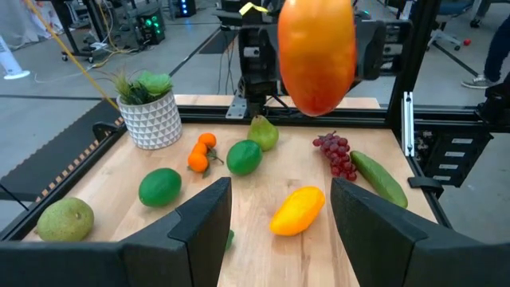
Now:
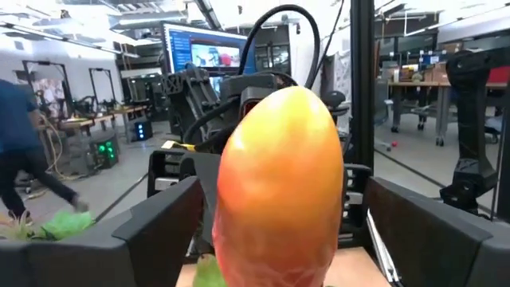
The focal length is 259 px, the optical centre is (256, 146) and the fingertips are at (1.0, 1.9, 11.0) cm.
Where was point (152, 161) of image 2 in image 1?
[240, 34]
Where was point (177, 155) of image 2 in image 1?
[255, 29]
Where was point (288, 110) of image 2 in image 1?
out of view
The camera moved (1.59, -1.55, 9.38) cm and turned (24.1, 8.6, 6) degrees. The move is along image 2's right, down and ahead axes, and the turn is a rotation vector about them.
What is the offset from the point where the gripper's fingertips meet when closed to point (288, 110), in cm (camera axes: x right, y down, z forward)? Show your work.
Match in image 1: out of view, so can't triangulate
Estimated depth ≈ 9.7 cm
Right of the camera = (x - centre x) × depth / focal length = (288 - 256) × 9.7 / 259 = 1.2 cm
Down from the camera = (y - centre y) × depth / focal length = (110 - 146) × 9.7 / 259 = -1.3 cm
From the fingertips = (right, down, depth) - fingertips = (1.2, -1.3, 9.7) - (1.0, 1.9, 11.0) = (0.2, -3.2, -1.3) cm
Between the fingers? no
